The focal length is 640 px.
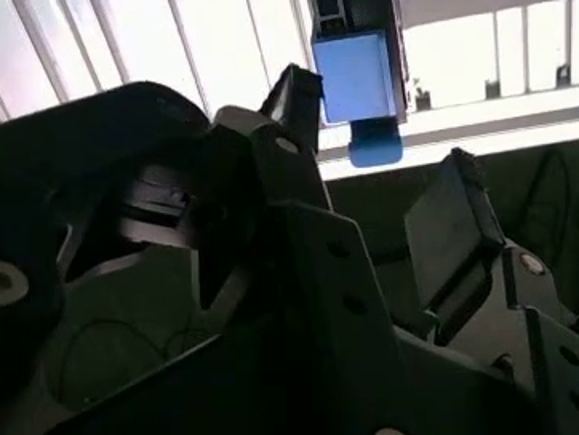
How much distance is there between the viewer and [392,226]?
56.55 inches

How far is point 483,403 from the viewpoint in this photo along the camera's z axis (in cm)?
8.6

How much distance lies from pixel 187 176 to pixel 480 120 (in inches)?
11.48

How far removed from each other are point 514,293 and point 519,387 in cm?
2.4

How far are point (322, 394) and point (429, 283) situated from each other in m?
0.069

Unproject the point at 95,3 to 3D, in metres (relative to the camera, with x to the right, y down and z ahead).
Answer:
(-0.101, -0.112, 0.332)

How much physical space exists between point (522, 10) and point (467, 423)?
293 millimetres

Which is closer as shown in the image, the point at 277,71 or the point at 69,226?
the point at 69,226

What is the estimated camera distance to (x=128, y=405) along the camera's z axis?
6.9cm

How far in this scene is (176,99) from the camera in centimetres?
11.2

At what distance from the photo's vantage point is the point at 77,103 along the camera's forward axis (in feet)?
0.326

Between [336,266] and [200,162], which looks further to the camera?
[200,162]

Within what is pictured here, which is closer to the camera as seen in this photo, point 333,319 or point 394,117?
point 333,319

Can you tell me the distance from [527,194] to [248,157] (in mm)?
1378

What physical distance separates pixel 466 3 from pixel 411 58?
0.141ft

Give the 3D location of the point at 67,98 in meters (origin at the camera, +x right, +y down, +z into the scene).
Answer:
(-0.126, -0.068, 0.367)

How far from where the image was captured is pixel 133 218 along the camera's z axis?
0.106 metres

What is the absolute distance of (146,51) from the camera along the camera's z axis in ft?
1.140

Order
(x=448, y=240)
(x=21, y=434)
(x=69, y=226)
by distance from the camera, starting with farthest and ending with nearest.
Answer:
1. (x=448, y=240)
2. (x=69, y=226)
3. (x=21, y=434)

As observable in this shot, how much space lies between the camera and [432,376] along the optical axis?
86 mm

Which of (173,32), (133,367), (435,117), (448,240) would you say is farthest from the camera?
(133,367)

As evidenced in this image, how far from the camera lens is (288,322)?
8.5 centimetres

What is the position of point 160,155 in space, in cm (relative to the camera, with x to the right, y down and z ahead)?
(-2.0, -1.0, 10.3)
